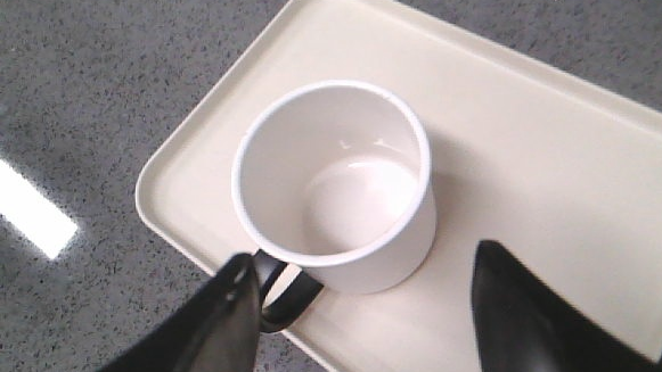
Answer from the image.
### Is the gap between the fingertips and the white mug at pixel [333, 195] smaller than 0.39 m? Yes or no?
Yes

